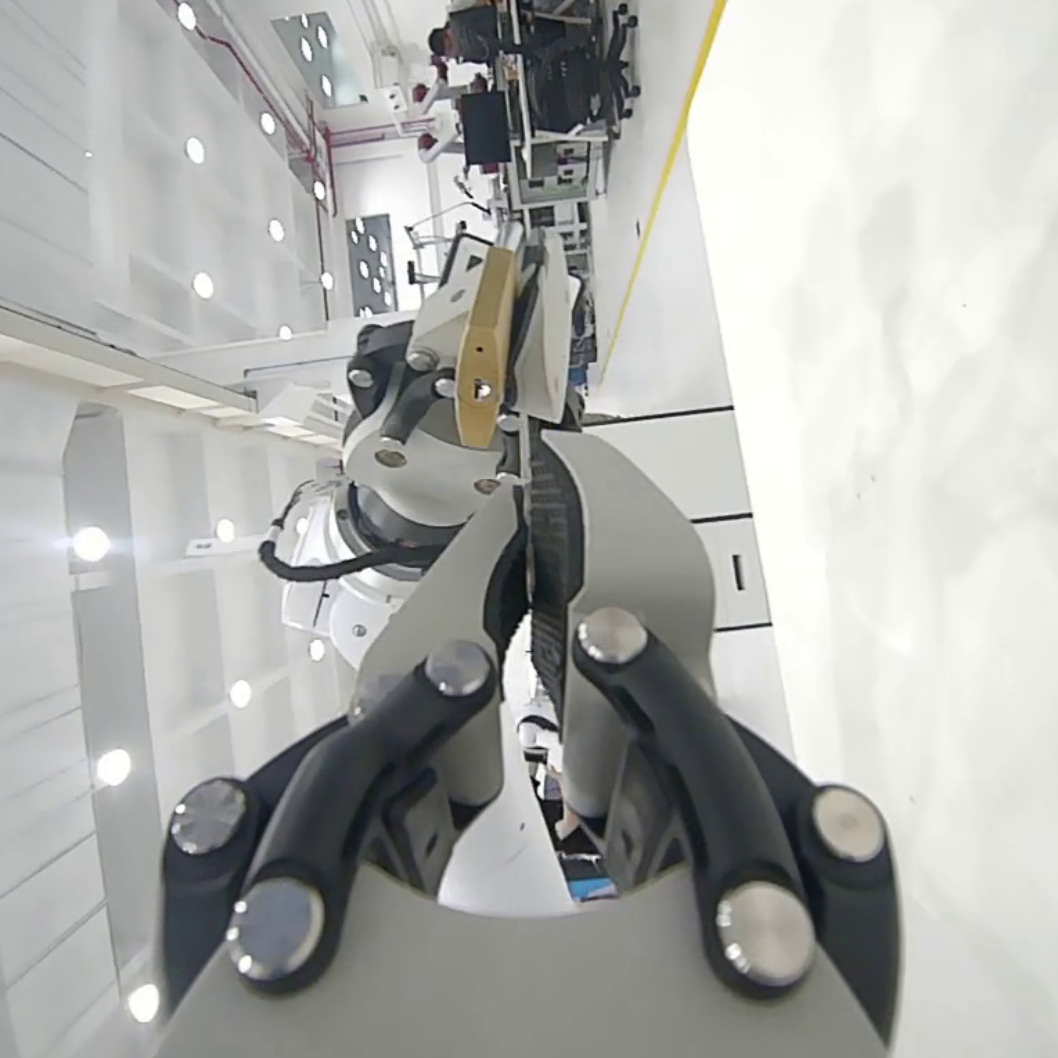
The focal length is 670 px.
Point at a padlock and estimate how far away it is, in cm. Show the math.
Pixel: (483, 363)
Edge pixels: (470, 445), (499, 246)
Apparent size = sqrt((499 - 470)^2 + (445 - 246)^2) = 201 px
True size: about 5.5 cm
Depth = focal length * true size / apparent size = 670 * 5.5 / 201 = 18.3 cm
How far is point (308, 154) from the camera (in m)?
5.330
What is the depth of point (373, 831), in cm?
7.0
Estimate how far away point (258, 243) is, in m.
4.838
